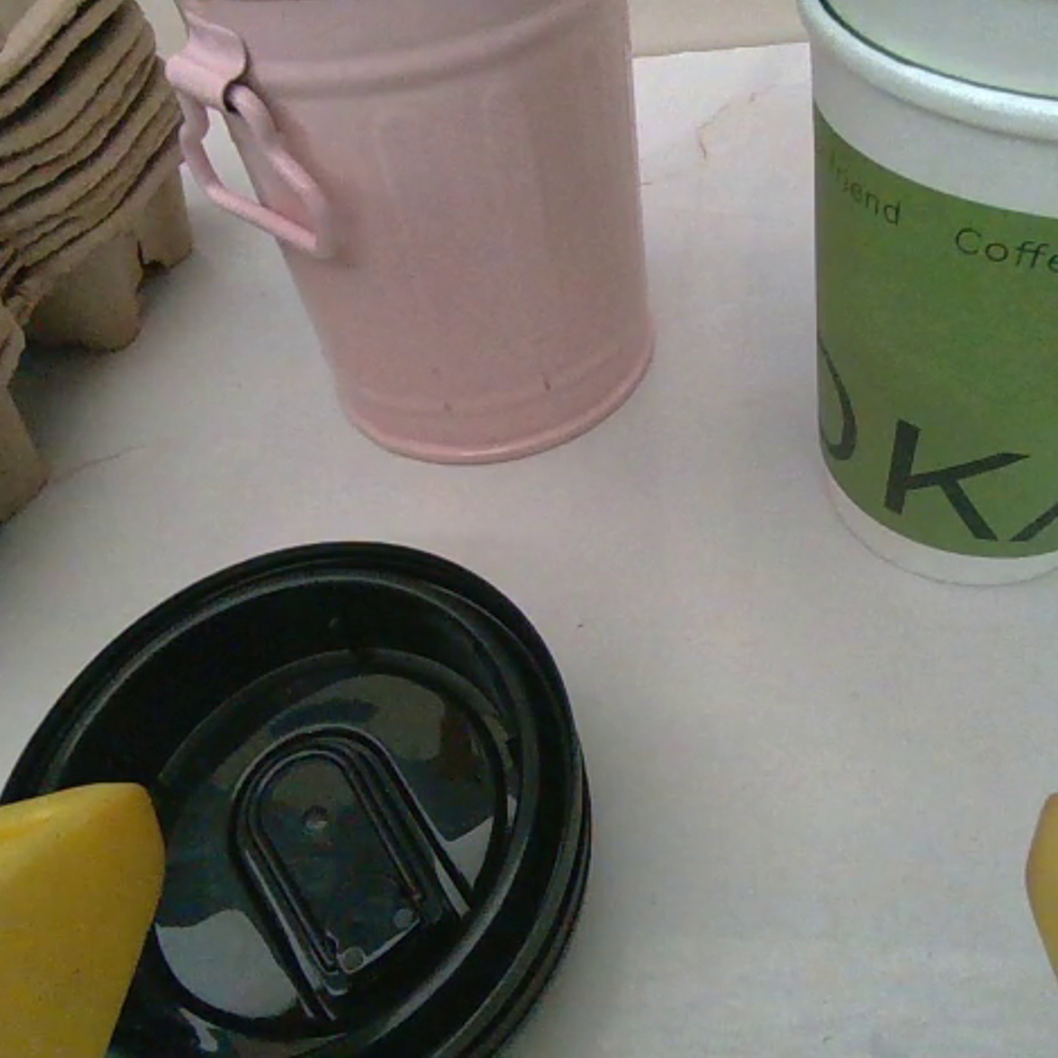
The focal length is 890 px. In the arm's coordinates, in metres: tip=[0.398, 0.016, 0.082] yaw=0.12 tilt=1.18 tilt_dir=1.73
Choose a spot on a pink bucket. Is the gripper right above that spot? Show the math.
Pink bucket: pixel (431, 224)
Going straight down, the gripper lands at: (638, 990)
Offset right in the image ≈ -0.032 m
Offset up in the image ≈ 0.121 m
Image right, in the arm's axes = (cos(yaw), sin(yaw)) = (cos(0.12), sin(0.12)) = (0.993, 0.120)
Image up, in the arm's axes = (-sin(yaw), cos(yaw)) = (-0.120, 0.993)
Move = offset right * image right + offset up * image up = -0.032 * (0.993, 0.120) + 0.121 * (-0.120, 0.993) = (-0.046, 0.116) m
Goal = tip + move = (0.398, 0.016) + (-0.046, 0.116) = (0.352, 0.132) m
Length of the move = sqrt((-0.046)^2 + 0.116^2) = 0.125 m
Lined up (within 0.02 m)? 0.125 >= 0.02, so no
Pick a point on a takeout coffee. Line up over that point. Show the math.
Takeout coffee: pixel (1029, 348)
Going straight down, the gripper lands at: (638, 990)
Offset right in the image ≈ 0.065 m
Offset up in the image ≈ 0.070 m
Image right, in the arm's axes = (cos(yaw), sin(yaw)) = (cos(0.12), sin(0.12)) = (0.993, 0.120)
Image up, in the arm's axes = (-sin(yaw), cos(yaw)) = (-0.120, 0.993)
Move = offset right * image right + offset up * image up = 0.065 * (0.993, 0.120) + 0.070 * (-0.120, 0.993) = (0.056, 0.077) m
Goal = tip + move = (0.398, 0.016) + (0.056, 0.077) = (0.454, 0.093) m
Length of the move = sqrt(0.056^2 + 0.077^2) = 0.095 m
Lined up already (within 0.02 m)? 0.095 >= 0.02, so no
